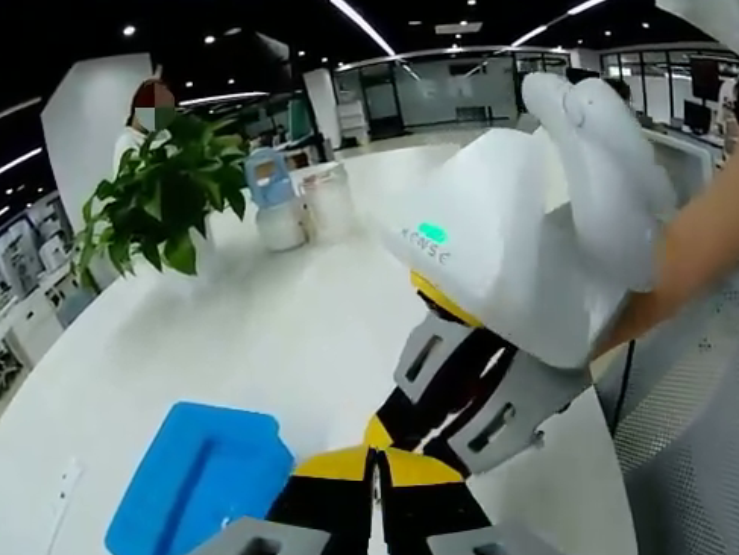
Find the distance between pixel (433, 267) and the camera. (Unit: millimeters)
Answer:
74
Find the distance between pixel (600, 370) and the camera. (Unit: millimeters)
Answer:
223
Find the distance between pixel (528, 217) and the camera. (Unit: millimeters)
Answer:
65
